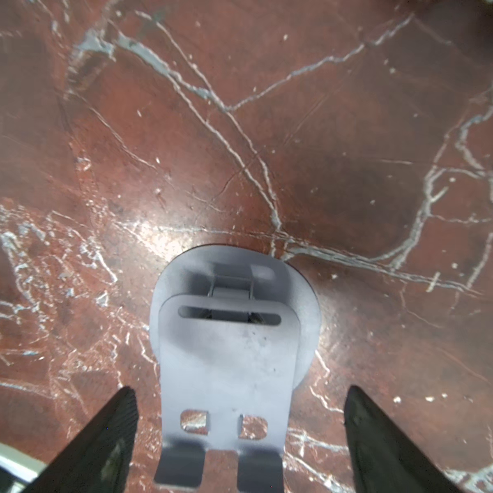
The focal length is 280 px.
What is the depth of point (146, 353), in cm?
14.8
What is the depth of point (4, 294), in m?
0.146
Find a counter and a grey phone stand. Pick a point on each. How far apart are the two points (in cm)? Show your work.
Counter: at (404, 170), depth ≈ 10.8 cm
Grey phone stand: at (225, 349), depth ≈ 11.9 cm
Offset in the image plane ≈ 9.8 cm
Depth offset = 11.9 - 10.8 = 1.1 cm
Total distance = √(offset in the image plane² + depth offset²) = √(9.8² + 1.1²) = 9.9 cm
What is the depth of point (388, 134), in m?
0.105
